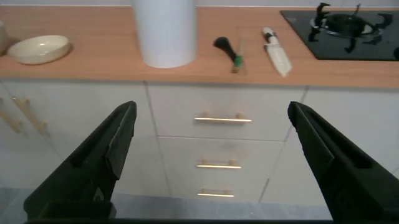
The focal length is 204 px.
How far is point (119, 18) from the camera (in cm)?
74.2
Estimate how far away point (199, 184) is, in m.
0.775
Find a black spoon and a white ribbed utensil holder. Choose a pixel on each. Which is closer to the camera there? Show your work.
Black spoon: at (225, 46), depth ~ 51.3 cm
White ribbed utensil holder: at (163, 31), depth ~ 40.2 cm
Depths: 40.2 < 51.3
Answer: white ribbed utensil holder
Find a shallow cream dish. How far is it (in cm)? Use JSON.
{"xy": [38, 48], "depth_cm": 53.0}
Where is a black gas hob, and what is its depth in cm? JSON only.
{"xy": [343, 31], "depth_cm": 57.7}
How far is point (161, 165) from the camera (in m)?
0.697
